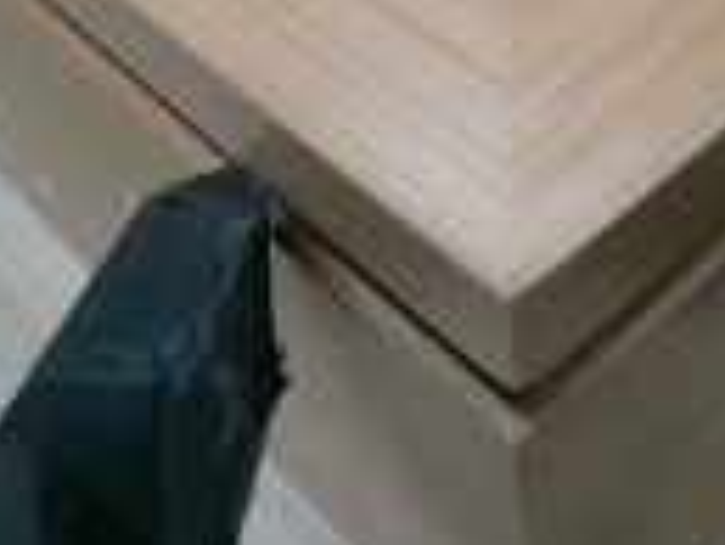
**Question:** i need the depth for the spot at x=390, y=58
Report lengths in centimetres.
**Answer:** about 8.3 centimeters

**Question:** How much distance separates the camera from the spot at x=373, y=328 (centimetres)?
**Answer:** about 8.8 centimeters

**Question:** Along the viewing direction, how far away is the spot at x=306, y=530 (centimetres)?
**Answer:** about 17.1 centimeters

**Question:** What is the depth value of the spot at x=418, y=373 (centimetres)?
**Answer:** about 8.6 centimeters

**Question:** Please report the distance between the lens and the spot at x=210, y=227. Report lengths in centimetres.
**Answer:** about 8.3 centimeters

**Question:** Range to the spot at x=323, y=137 (centimetres)?
**Answer:** about 7.9 centimeters

